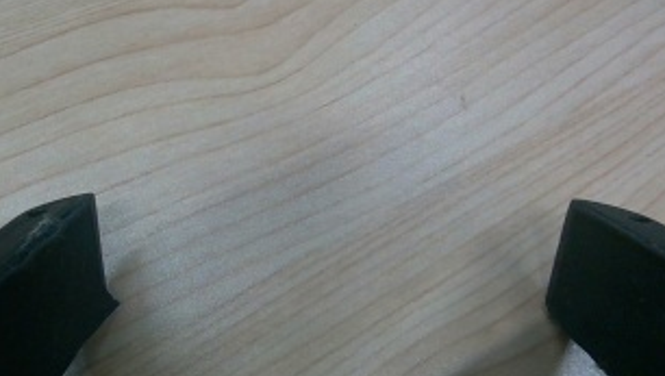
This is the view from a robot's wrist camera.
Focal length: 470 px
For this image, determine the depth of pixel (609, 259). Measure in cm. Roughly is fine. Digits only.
8

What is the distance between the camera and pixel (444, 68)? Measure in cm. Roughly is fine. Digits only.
13

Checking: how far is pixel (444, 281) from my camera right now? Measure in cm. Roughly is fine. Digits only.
10

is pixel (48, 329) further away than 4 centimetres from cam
Yes

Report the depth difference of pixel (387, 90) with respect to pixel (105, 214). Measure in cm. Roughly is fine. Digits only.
2

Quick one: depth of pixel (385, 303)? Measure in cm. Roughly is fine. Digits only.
10

